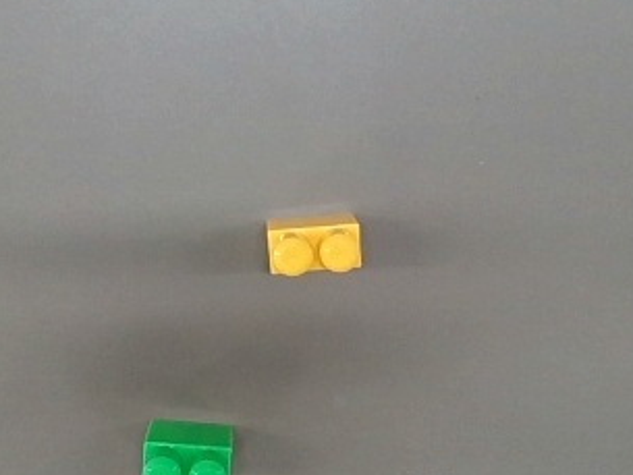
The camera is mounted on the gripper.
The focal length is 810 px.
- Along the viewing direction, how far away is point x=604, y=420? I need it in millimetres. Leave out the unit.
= 639
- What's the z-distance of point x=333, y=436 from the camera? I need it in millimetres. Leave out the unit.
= 622
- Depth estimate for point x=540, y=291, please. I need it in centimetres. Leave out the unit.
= 61.2
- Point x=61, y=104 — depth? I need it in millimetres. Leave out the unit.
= 549
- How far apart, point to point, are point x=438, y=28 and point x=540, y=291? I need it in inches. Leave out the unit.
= 8.1
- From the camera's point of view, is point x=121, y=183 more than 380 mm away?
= Yes.
